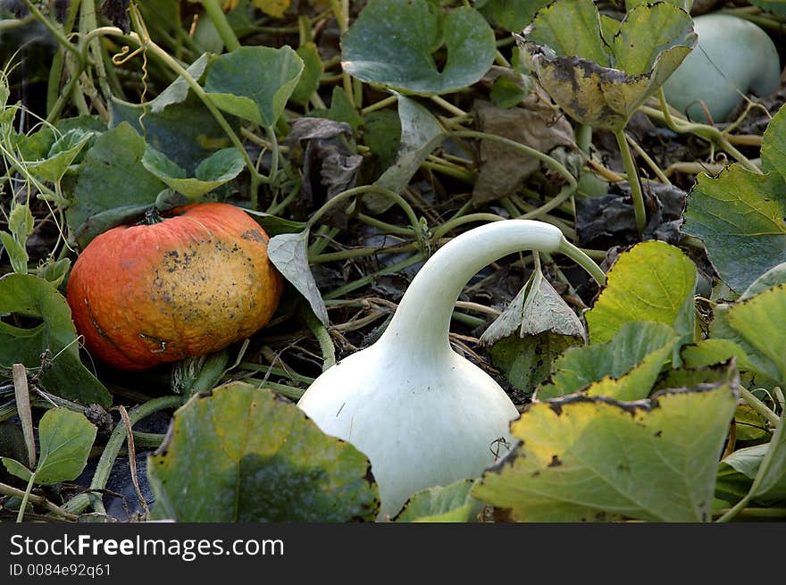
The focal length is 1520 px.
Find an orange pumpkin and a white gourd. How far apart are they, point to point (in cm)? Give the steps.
Orange pumpkin: at (173, 287), depth: about 179.0 cm
White gourd: at (427, 375), depth: about 152.0 cm
Offset across the image: about 30.6 cm
Depth offset = 179.0 - 152.0 = 27.0 cm
Straight-line distance = sqrt(offset across the image^2 + depth offset^2) = sqrt(30.6^2 + 27.0^2) = 40.8 cm
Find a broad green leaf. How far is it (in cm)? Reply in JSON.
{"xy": [615, 457], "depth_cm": 125.8}
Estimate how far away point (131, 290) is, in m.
1.787
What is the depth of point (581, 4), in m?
1.813
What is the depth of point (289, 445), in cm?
132.5
